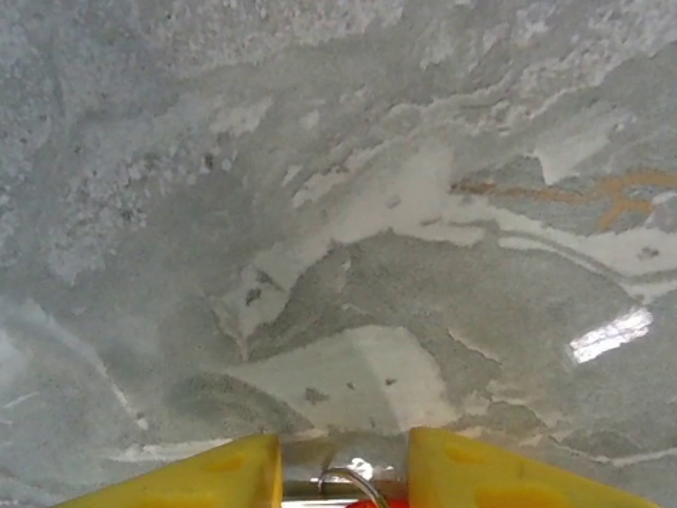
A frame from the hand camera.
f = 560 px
Input: distance from camera to the point at (x=131, y=350)? (Unit: cm)
Output: approximately 9.7 centimeters
Input: How far is the point at (x=164, y=141) to the point at (x=297, y=316)? (Unit: cm)
Output: approximately 3.5 centimeters
Input: Let me know the depth of the point at (x=639, y=191). (Unit: cm)
Output: approximately 8.1 centimeters
Input: Could you estimate how far the point at (x=164, y=141) is from the camera? (Unit: cm)
Output: approximately 8.8 centimeters
Input: Estimate depth: the point at (x=503, y=230). (Unit: cm)
Output: approximately 8.5 centimeters
